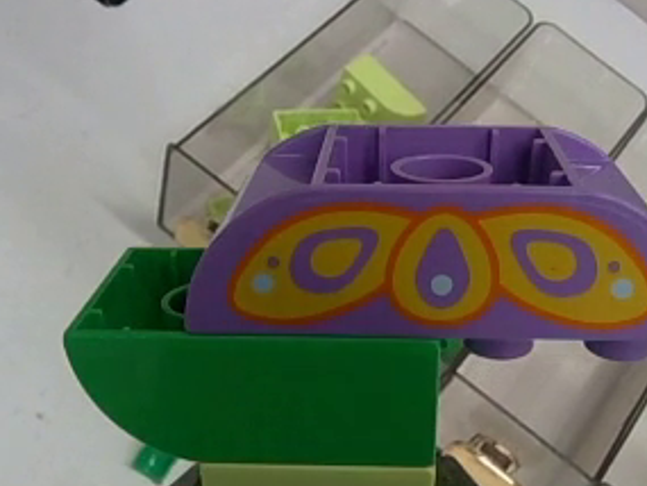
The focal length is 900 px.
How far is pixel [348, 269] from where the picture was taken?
About 10.7 centimetres.

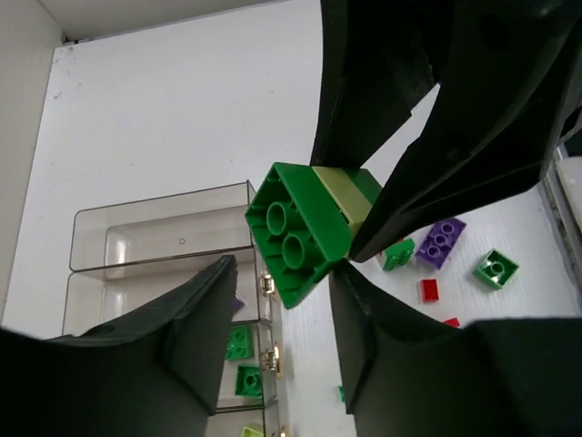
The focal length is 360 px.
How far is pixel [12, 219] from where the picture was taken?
About 50.2 centimetres.

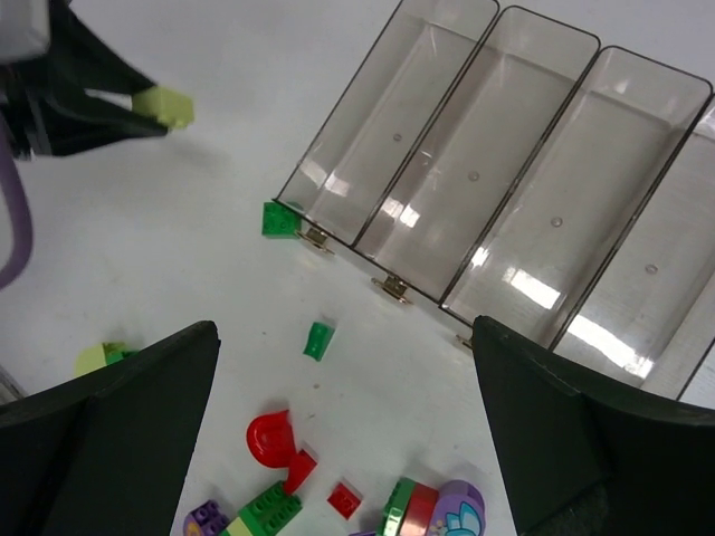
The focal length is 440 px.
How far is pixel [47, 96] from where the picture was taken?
About 22.8 centimetres.

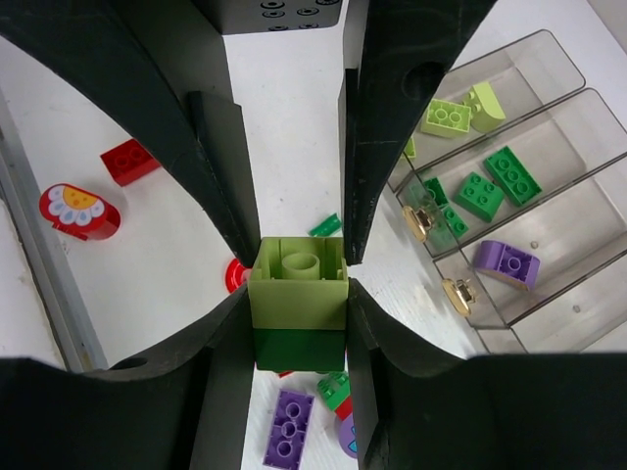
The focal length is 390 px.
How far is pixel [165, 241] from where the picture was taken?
About 38.6 centimetres.

